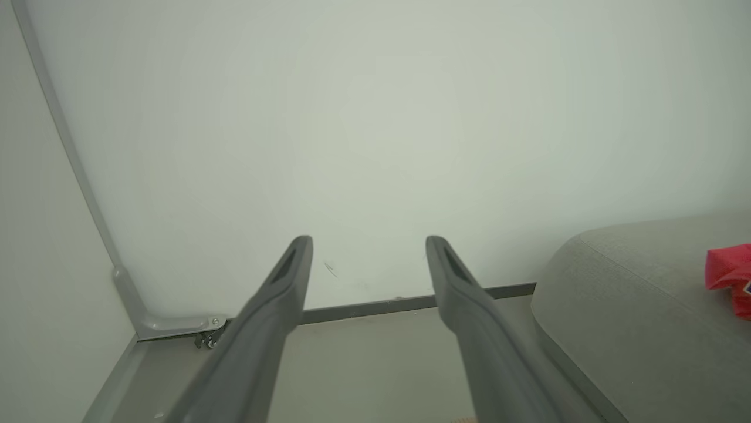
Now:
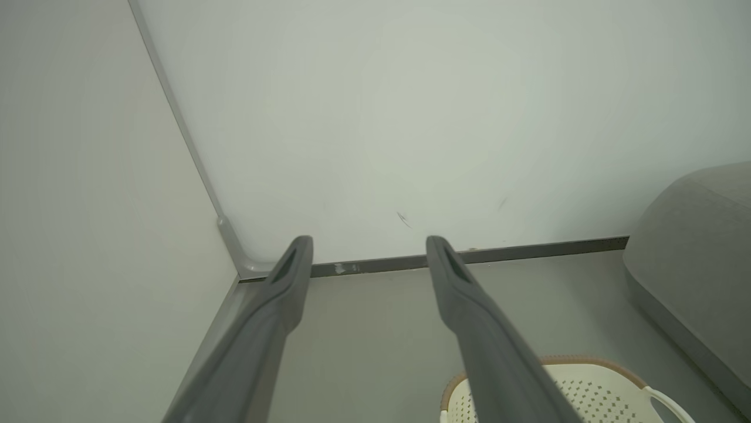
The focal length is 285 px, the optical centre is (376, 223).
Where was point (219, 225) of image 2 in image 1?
[115, 277]
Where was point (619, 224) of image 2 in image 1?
[525, 273]
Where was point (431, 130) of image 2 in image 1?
[357, 184]
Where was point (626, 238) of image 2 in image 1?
[534, 285]
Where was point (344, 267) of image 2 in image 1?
hidden
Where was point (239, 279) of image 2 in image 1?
[138, 339]
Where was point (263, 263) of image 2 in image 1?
[168, 319]
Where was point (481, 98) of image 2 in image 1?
[403, 159]
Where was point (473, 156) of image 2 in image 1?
[397, 210]
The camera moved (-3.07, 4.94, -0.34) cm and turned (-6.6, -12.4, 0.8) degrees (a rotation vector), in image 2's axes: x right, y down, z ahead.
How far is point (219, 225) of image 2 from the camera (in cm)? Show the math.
Match in image 1: (115, 277)
Lens distortion: too large to triangulate
Depth by eye ≈ 78.9 cm
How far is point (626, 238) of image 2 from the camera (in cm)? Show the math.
Match in image 1: (534, 285)
Lens distortion: too large to triangulate
Depth by eye ≈ 84.1 cm
